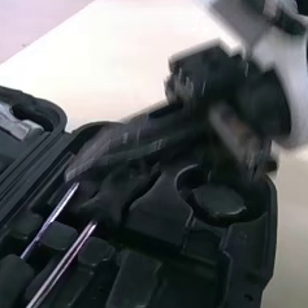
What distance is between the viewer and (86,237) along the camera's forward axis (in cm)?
26.3

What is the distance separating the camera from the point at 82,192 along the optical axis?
290 mm

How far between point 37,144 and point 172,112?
3.62 inches

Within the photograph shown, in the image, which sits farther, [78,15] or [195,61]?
[78,15]

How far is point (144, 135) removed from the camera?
0.279 metres

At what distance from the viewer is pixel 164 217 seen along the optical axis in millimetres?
284

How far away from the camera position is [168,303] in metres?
0.252

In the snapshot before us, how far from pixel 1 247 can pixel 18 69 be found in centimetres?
23.5

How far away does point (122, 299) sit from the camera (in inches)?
9.20

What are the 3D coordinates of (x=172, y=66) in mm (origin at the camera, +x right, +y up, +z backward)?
(9, 46, -276)

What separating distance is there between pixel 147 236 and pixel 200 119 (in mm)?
67

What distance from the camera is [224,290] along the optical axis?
250mm

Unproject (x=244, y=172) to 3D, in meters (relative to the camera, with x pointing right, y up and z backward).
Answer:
(0.050, -0.010, -0.295)

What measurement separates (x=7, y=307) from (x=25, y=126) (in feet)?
0.494

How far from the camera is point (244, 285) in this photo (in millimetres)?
252

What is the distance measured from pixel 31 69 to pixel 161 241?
0.784 ft

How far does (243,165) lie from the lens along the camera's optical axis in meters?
0.278

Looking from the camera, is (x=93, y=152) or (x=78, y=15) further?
(x=78, y=15)

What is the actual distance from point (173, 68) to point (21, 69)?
213 millimetres

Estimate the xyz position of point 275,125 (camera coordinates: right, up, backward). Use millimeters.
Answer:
(58, 14, -256)
